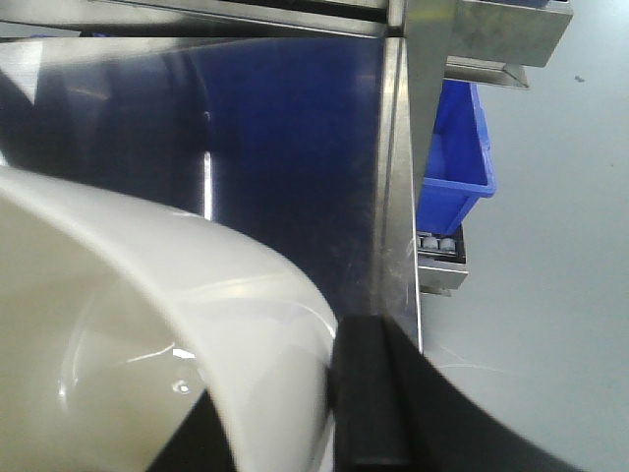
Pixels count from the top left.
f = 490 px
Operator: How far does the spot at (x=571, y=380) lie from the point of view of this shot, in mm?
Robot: 968 mm.
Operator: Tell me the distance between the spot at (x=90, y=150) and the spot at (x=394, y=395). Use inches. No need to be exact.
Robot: 15 in.
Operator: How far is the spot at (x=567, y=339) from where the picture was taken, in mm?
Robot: 1003 mm.
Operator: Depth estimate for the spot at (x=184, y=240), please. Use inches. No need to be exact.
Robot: 4 in.
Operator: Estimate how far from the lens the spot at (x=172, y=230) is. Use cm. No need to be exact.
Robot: 10 cm.
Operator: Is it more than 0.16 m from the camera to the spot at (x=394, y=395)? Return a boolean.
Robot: False
